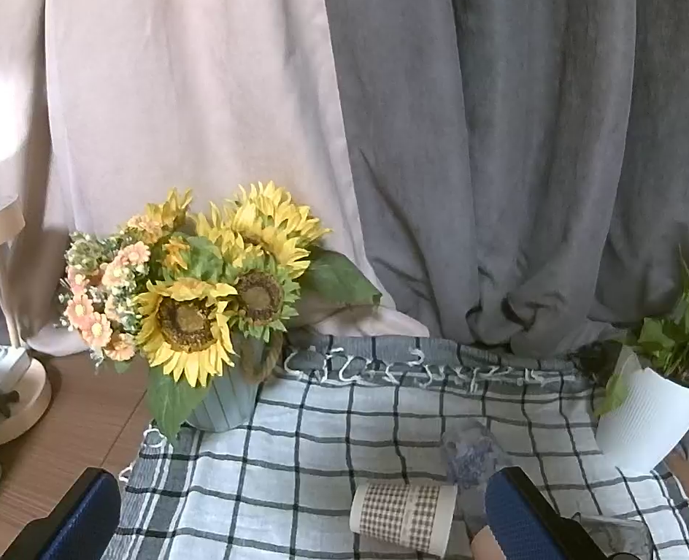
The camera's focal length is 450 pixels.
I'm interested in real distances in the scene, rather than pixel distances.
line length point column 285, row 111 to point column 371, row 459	418 millimetres.
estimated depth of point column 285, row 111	511 millimetres.
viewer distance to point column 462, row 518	380 millimetres.
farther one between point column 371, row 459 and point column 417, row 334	Point column 417, row 334.
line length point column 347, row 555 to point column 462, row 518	118 millimetres.
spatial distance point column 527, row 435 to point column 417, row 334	216 millimetres.
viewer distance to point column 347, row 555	359 millimetres.
